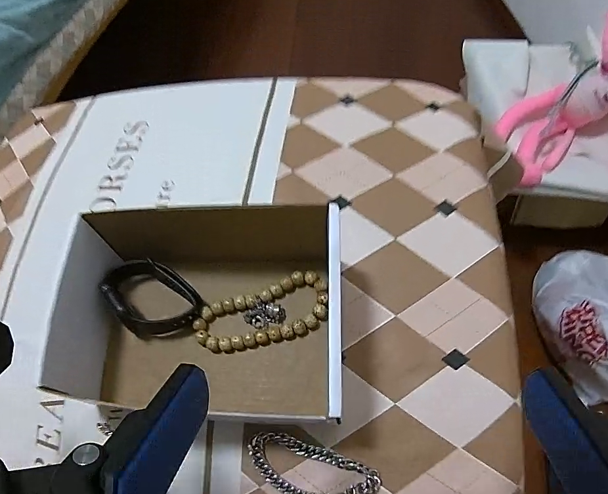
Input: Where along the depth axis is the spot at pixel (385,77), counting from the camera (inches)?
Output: 41.6
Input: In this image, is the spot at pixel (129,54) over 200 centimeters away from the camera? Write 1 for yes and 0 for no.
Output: 0
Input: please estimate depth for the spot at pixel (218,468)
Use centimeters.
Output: 23.0
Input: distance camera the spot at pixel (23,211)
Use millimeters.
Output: 350
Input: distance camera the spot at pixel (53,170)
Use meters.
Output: 0.371
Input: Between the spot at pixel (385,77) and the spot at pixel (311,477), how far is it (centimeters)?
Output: 106.4
